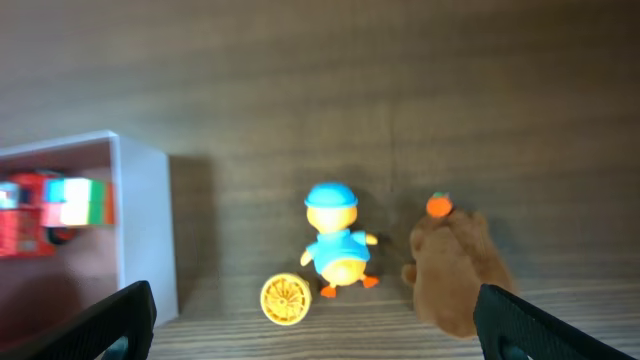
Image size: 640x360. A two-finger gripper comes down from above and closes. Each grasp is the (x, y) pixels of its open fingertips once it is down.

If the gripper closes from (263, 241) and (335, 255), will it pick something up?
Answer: No

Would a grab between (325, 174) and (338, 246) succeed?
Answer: No

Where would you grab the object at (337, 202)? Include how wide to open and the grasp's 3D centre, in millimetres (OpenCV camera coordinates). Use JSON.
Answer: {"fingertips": [[300, 227], [382, 244]], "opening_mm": 86, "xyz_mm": [25, 59, 338]}

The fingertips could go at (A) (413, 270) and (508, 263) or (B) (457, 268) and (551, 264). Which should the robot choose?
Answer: A

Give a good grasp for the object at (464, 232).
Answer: [[410, 261], [511, 268]]

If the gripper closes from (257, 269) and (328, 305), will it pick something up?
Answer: Yes

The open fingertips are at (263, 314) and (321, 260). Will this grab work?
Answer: No

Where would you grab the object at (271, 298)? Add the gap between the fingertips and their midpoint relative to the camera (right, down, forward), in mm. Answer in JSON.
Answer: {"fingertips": [[265, 270], [312, 321]], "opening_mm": 72, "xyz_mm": [-30, 125, 346]}

